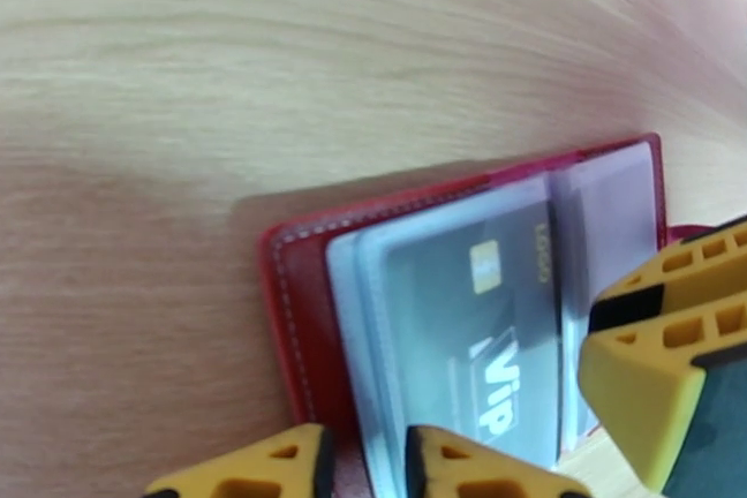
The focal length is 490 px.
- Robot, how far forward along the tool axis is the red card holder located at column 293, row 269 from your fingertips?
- 1.7 centimeters
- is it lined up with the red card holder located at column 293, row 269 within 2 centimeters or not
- No
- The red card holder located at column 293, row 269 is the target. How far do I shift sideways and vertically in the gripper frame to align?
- 1.5 centimeters left, 3.2 centimeters up
